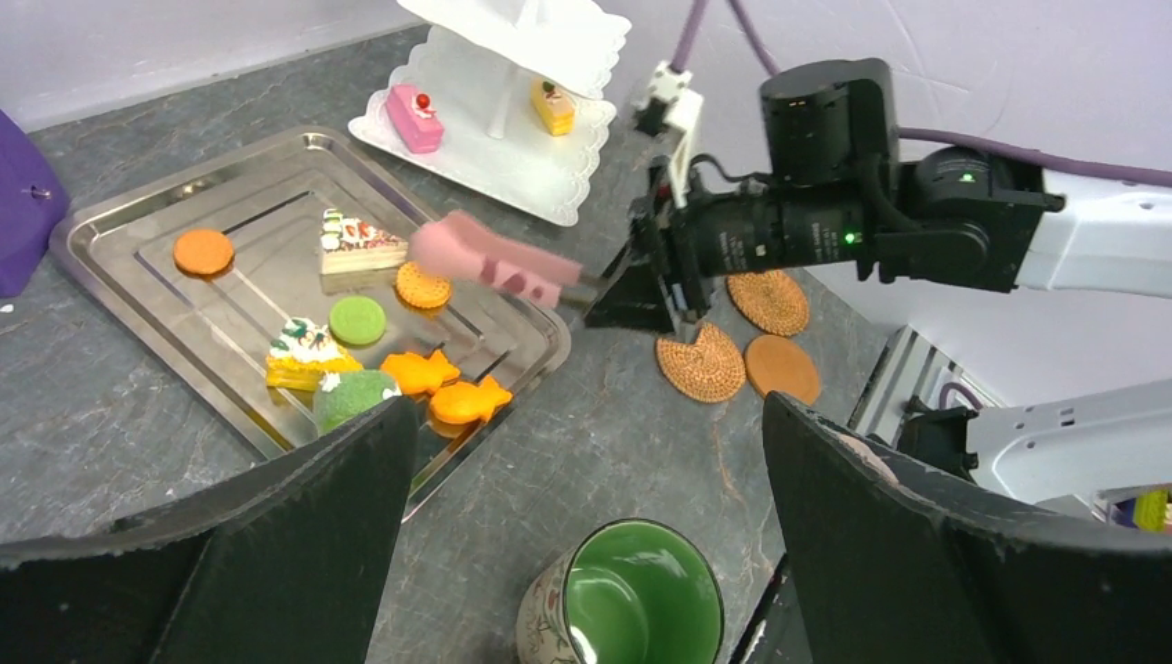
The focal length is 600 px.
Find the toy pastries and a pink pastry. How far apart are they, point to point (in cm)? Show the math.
Toy pastries: pixel (357, 320), depth ~ 48.9 cm
Pink pastry: pixel (415, 116), depth ~ 59.8 cm
Difference across the image ~ 20.7 cm
Depth difference = 59.8 - 48.9 = 10.9 cm
Total distance = sqrt(difference across the image**2 + depth difference**2) = sqrt(20.7**2 + 10.9**2) = 23.4 cm
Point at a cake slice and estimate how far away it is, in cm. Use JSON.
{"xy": [362, 241], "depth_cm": 50.2}
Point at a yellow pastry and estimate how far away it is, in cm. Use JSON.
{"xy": [553, 105], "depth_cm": 70.5}
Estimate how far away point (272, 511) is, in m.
0.082
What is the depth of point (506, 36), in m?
0.554
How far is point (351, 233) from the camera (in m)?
0.501
